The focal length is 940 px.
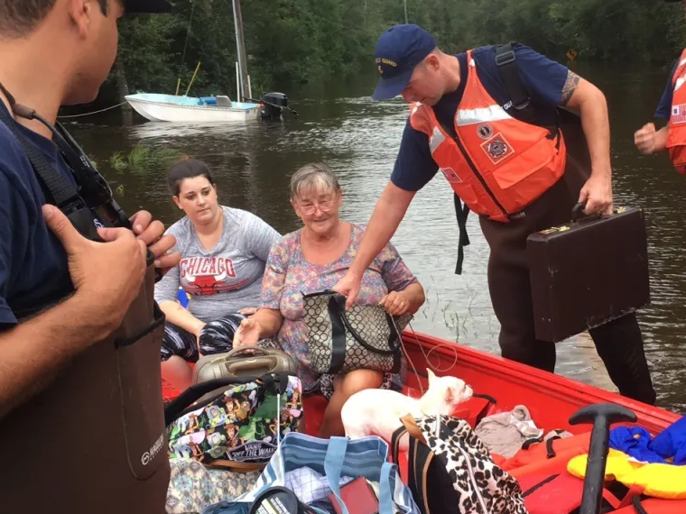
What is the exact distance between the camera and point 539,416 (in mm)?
3813

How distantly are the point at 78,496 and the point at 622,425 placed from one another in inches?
90.3

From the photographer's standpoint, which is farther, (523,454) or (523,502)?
(523,454)

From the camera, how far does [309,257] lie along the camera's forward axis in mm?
4261

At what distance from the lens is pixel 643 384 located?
3.92 m

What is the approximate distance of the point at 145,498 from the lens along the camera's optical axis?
1.63 meters

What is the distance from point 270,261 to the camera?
438 centimetres

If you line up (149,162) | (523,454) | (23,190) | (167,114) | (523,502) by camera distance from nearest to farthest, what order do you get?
(23,190) → (523,502) → (523,454) → (149,162) → (167,114)

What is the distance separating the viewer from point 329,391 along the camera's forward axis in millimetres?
4140

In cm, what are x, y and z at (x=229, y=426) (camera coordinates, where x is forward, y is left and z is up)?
(347, 41, -62)

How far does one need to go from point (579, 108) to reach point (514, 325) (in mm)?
1010

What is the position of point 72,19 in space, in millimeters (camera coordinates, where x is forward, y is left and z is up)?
(1528, 423, 375)

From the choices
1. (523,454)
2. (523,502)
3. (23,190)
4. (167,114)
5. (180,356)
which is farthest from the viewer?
(167,114)

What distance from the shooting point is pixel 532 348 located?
4.16 metres

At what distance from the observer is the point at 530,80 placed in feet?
12.2

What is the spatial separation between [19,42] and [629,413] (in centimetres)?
160

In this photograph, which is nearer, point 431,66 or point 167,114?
point 431,66

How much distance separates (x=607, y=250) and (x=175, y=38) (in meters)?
33.2

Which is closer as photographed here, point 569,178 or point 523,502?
point 523,502

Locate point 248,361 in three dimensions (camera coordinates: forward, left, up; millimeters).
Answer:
(3738, 366, -408)

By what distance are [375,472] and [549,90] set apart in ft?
5.51

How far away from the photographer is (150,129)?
78.5 ft

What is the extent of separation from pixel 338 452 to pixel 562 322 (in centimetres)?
110
